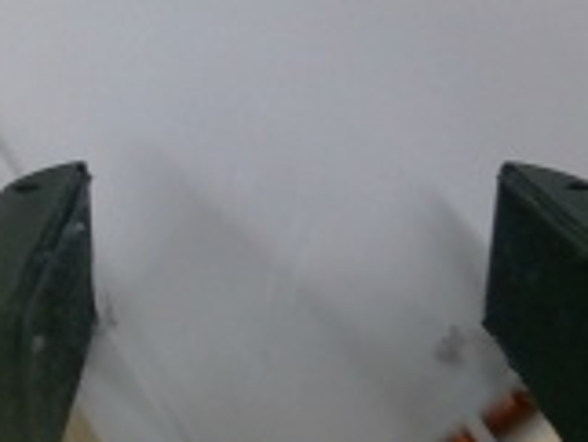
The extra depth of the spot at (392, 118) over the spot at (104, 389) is 1.3 in.
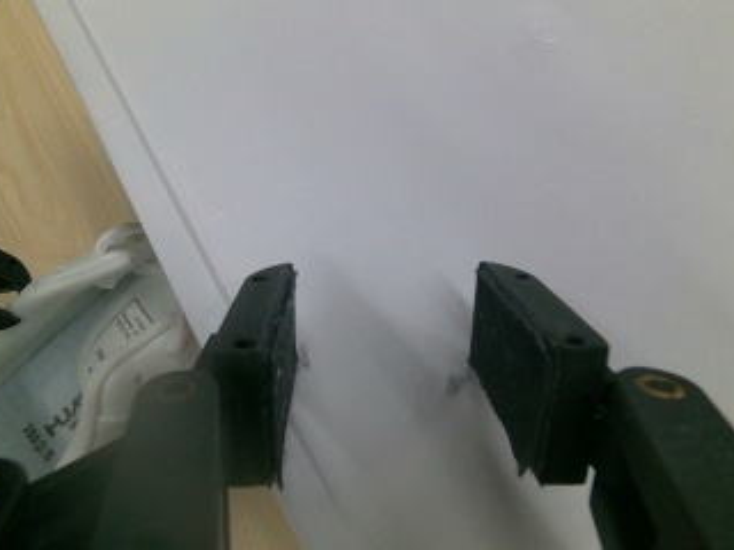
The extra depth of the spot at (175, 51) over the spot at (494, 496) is 2.0 in.
